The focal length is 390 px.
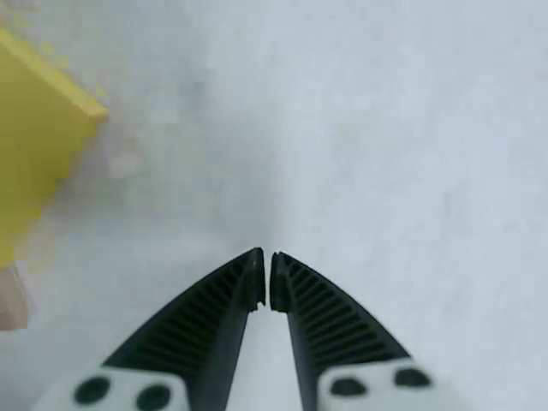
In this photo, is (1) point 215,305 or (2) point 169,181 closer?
(1) point 215,305

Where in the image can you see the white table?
(386,128)

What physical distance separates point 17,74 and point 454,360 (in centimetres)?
19.4

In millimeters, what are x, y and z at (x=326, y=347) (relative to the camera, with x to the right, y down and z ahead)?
(13, 33, 88)

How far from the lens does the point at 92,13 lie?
0.372 feet

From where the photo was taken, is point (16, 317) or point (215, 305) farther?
point (16, 317)

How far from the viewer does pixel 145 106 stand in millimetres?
125

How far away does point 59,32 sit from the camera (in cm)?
11.5

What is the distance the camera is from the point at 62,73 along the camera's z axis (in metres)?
0.12

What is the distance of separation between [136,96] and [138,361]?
0.08m

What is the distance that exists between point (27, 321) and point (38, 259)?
0.116ft

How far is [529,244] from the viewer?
5.67 inches

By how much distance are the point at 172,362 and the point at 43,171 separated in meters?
0.09

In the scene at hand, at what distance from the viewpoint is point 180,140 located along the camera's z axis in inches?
5.09

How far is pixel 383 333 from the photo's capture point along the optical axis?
0.300ft

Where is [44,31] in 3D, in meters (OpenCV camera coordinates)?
(-0.067, -0.050, 0.115)

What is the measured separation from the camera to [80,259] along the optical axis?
0.493 ft

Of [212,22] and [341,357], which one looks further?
[212,22]
